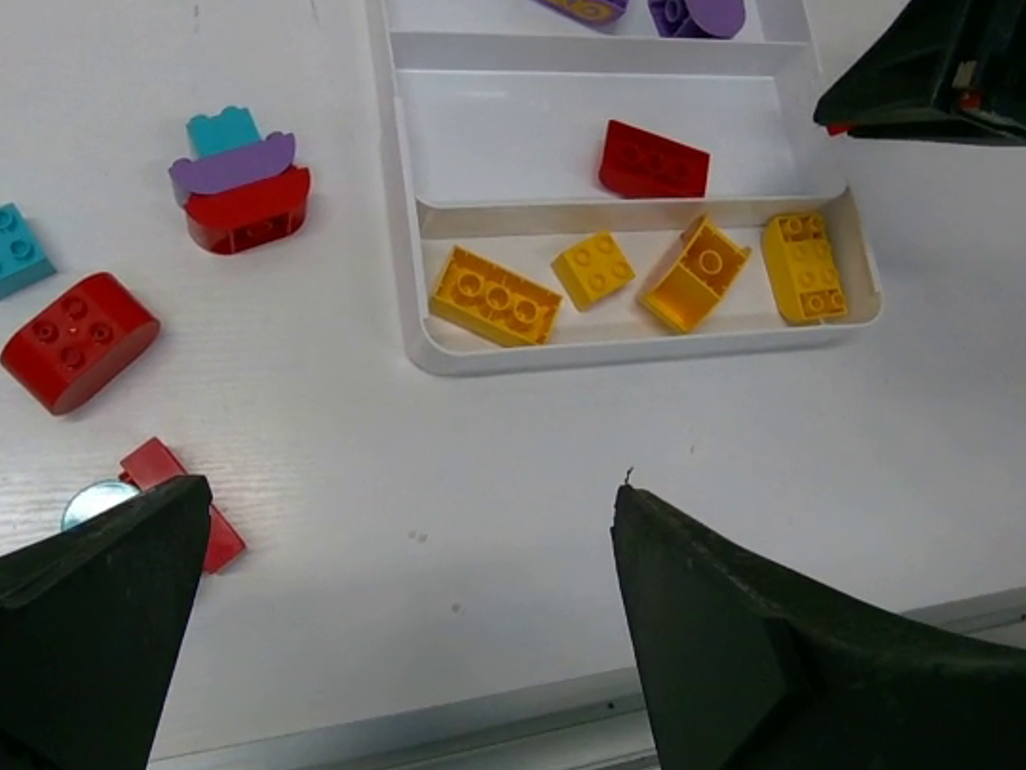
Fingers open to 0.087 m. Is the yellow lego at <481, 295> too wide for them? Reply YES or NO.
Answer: NO.
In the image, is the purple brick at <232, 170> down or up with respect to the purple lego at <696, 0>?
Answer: Down.
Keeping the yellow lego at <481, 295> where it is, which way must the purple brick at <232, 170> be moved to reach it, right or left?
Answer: Right.
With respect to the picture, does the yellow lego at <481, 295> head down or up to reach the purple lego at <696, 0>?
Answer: Up.
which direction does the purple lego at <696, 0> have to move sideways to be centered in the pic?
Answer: Left.
